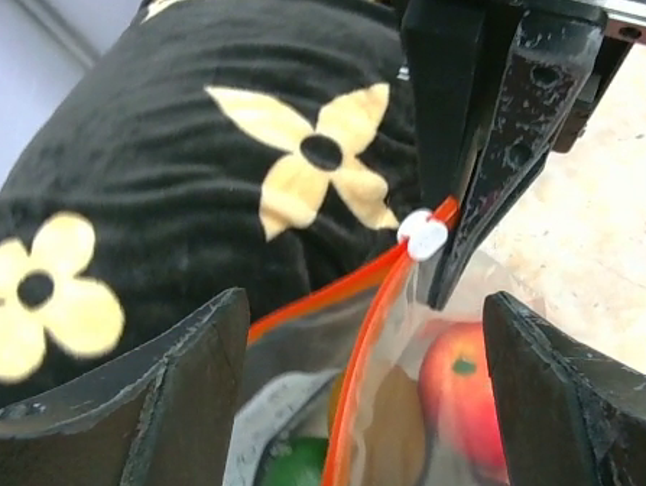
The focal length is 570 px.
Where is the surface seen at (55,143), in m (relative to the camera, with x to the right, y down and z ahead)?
(-0.192, -0.072, 0.418)

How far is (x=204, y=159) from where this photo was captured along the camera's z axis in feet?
1.246

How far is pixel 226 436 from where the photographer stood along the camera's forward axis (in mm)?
133

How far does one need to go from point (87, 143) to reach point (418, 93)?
0.973 feet

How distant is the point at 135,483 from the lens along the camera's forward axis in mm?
83

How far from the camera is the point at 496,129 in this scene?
0.560 feet

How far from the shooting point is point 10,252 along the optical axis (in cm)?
36.4

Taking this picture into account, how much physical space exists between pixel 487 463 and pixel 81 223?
0.272 metres

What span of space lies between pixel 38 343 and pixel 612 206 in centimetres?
41.7

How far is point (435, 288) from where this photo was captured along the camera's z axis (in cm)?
21.8

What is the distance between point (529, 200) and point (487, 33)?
338 millimetres

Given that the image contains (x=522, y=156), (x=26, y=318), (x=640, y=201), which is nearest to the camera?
(x=522, y=156)

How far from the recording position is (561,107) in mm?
154

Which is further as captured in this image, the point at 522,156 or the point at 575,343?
the point at 522,156

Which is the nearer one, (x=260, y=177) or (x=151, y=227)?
(x=151, y=227)

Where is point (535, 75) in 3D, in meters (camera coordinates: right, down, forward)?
(0.058, -0.045, 0.148)

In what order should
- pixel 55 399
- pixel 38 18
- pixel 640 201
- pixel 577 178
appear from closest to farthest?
1. pixel 55 399
2. pixel 640 201
3. pixel 577 178
4. pixel 38 18

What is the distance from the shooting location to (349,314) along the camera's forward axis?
0.225 m

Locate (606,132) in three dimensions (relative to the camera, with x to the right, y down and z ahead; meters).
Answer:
(0.246, -0.096, 0.470)

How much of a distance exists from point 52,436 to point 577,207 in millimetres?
457

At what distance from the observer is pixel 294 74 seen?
0.422 metres

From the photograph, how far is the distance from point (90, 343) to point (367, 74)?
0.268m
